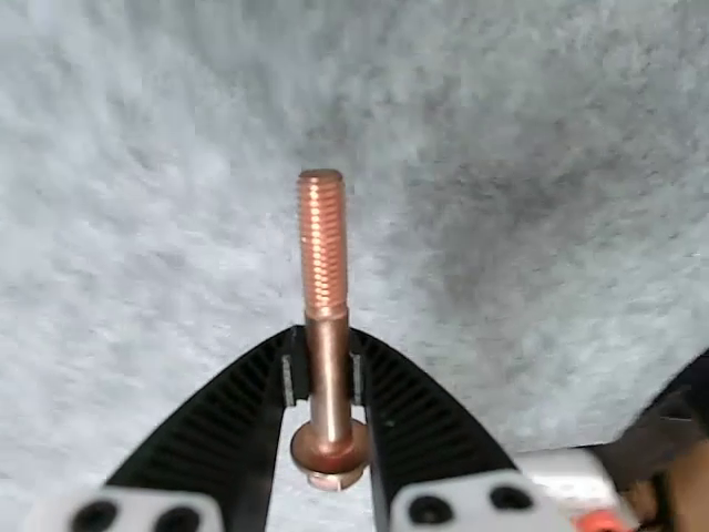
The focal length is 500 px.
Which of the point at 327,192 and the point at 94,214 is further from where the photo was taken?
the point at 94,214

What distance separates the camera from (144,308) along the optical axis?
173mm

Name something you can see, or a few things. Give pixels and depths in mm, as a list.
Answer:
- copper bolt (324,288): 114 mm

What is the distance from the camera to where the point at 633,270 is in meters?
0.173

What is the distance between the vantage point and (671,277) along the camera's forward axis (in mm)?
174

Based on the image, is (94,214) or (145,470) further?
(94,214)

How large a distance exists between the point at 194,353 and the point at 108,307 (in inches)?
1.31

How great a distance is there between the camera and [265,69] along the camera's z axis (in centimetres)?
13.4

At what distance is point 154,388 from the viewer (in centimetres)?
19.0

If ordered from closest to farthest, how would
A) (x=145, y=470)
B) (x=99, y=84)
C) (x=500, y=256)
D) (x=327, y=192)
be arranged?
(x=145, y=470)
(x=327, y=192)
(x=99, y=84)
(x=500, y=256)

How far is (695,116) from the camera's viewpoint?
148mm

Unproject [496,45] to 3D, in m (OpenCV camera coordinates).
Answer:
(0.041, -0.057, 0.135)

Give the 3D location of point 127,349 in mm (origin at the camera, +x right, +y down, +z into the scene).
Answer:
(-76, 32, 181)

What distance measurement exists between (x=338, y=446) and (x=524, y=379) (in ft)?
0.329

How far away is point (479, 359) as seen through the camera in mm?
190

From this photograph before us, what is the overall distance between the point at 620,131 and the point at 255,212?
112mm

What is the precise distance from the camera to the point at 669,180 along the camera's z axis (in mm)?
157

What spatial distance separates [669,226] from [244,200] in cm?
13.7
